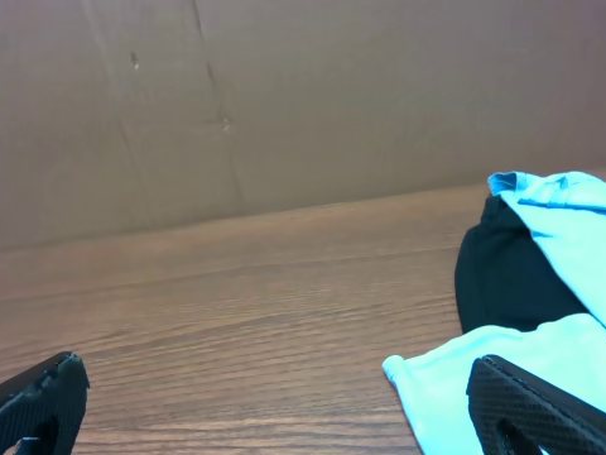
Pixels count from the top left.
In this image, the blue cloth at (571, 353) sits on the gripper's right.
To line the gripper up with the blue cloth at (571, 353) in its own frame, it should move 0.212 metres right and 0.135 metres down.
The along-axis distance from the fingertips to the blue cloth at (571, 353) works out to 0.159 metres.
